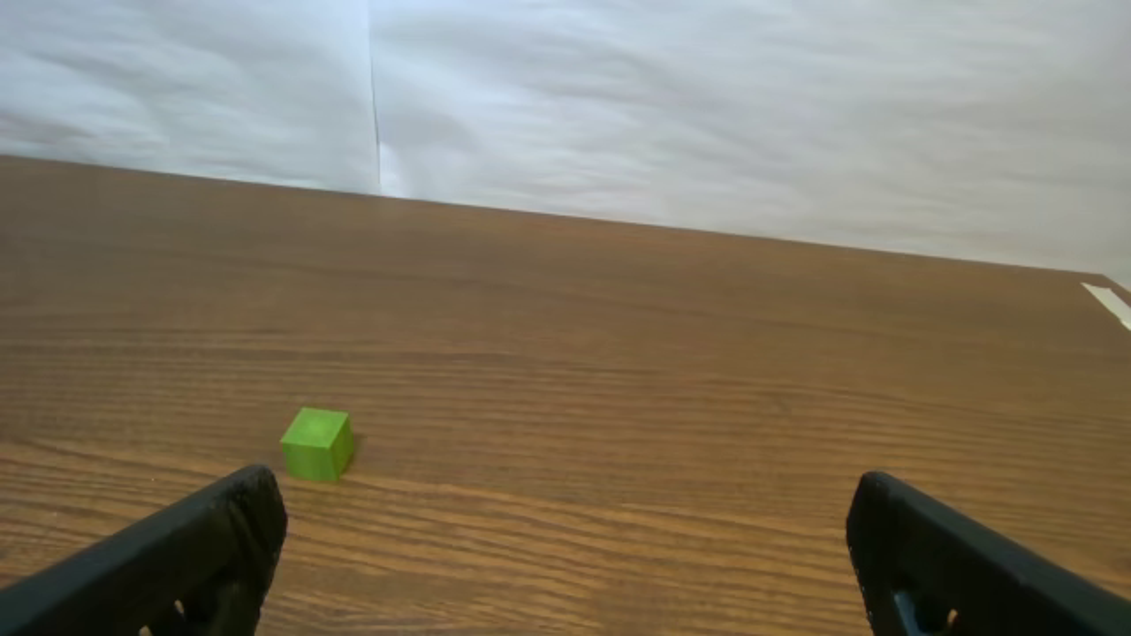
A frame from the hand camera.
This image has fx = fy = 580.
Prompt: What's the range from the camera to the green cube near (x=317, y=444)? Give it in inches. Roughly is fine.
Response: It's about 12 inches away.

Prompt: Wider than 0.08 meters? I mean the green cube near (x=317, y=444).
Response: no

